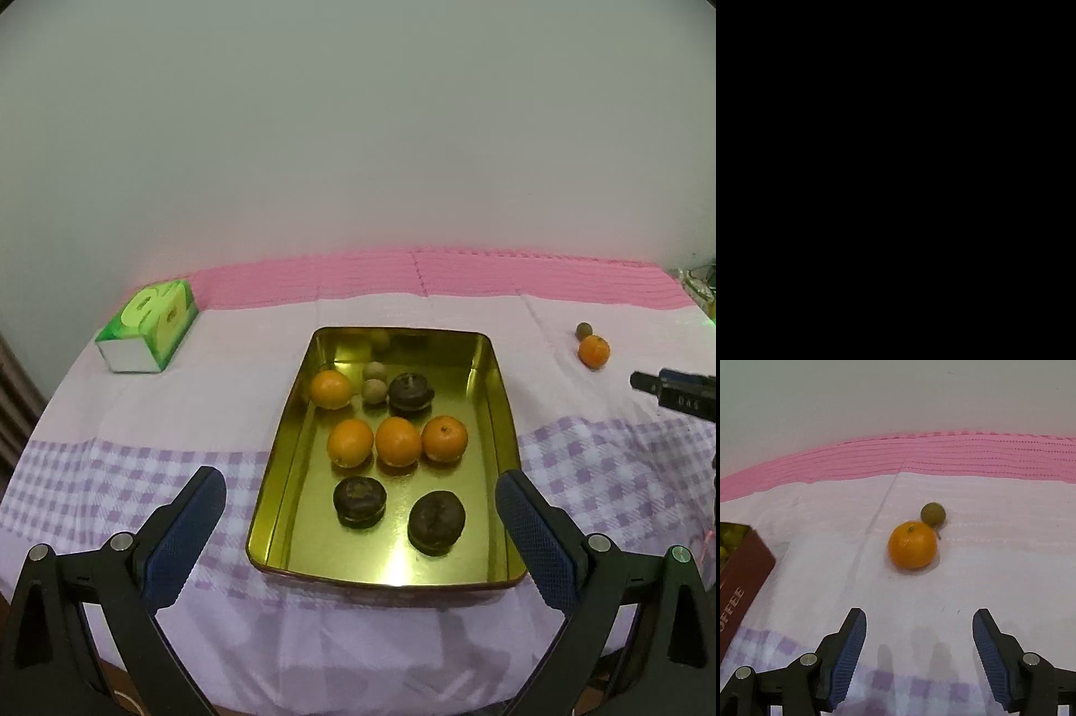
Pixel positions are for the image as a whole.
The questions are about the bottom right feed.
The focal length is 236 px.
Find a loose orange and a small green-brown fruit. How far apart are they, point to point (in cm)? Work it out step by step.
Loose orange: pixel (912, 545), depth ≈ 18.1 cm
Small green-brown fruit: pixel (933, 512), depth ≈ 21.8 cm
Difference in the image plane ≈ 3.6 cm
Depth difference = 21.8 - 18.1 = 3.7 cm
Distance = √(difference in the image plane² + depth difference²) = √(3.6² + 3.7²) = 5.2 cm
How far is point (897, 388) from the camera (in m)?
0.339
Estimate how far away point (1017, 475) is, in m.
0.279
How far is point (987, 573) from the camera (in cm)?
18.6
